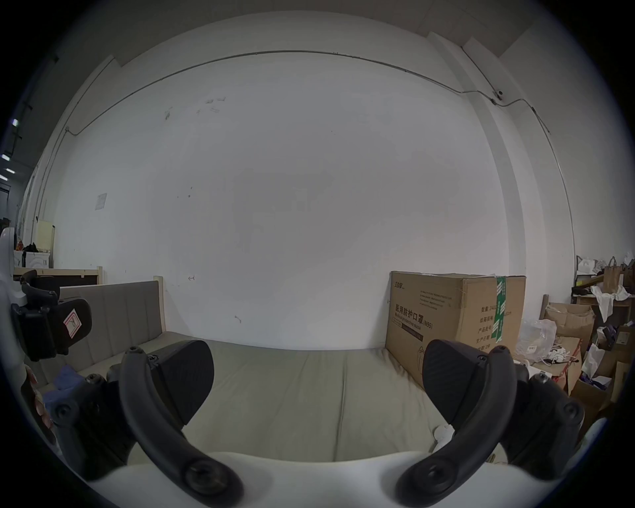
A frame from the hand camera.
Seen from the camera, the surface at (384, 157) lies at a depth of 1.141m.
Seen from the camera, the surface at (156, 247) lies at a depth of 1.008m.
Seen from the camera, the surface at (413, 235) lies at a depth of 1.117m.
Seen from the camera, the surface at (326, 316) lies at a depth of 1.064m.
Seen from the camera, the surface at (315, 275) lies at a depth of 1.075m.
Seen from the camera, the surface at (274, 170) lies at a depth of 1.096m.
